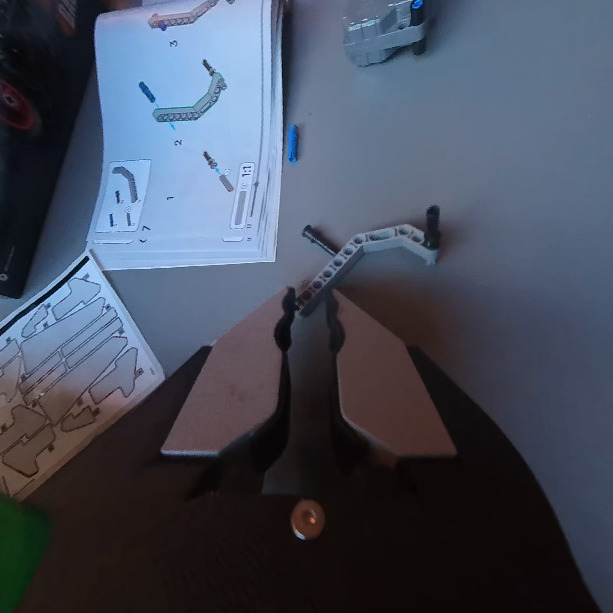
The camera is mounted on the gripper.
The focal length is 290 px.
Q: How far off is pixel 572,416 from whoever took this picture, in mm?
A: 118 mm
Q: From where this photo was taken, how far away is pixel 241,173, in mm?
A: 189 mm
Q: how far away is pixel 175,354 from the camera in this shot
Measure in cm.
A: 16.5 cm
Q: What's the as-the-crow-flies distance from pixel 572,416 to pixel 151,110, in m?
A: 0.297 m
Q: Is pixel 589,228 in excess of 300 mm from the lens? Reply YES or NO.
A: NO
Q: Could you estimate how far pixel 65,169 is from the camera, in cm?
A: 22.7 cm
